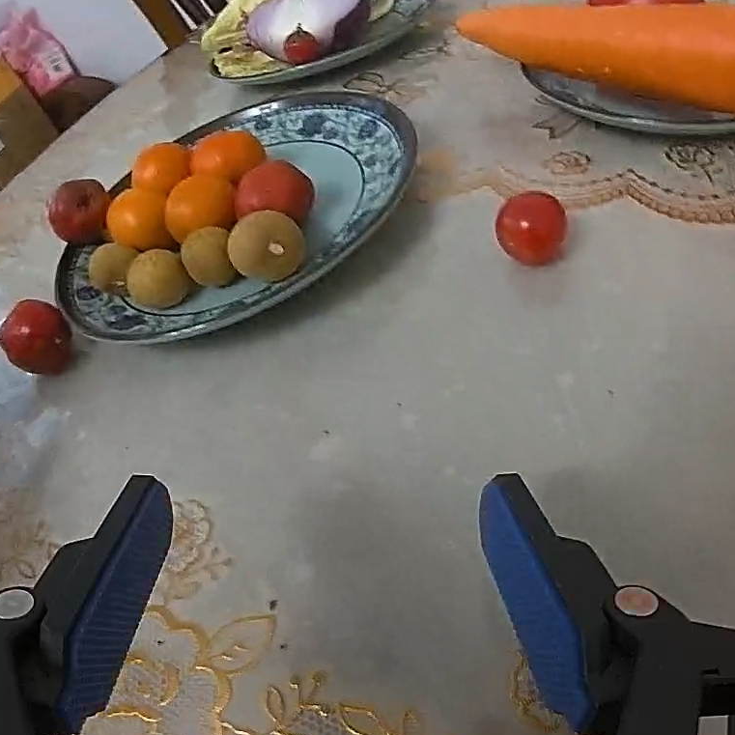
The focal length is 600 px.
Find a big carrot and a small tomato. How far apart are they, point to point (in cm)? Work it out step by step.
Big carrot: pixel (647, 55), depth ≈ 18.9 cm
Small tomato: pixel (531, 226), depth ≈ 18.1 cm
Gap across the image ≈ 9.4 cm
Depth gap = 18.9 - 18.1 = 0.8 cm
Distance = sqrt(gap across the image^2 + depth gap^2) = sqrt(9.4^2 + 0.8^2) = 9.4 cm
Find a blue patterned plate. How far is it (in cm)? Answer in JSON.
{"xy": [377, 156], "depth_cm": 25.5}
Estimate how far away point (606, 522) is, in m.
0.127
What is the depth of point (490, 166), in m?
0.241
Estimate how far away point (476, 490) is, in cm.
14.6
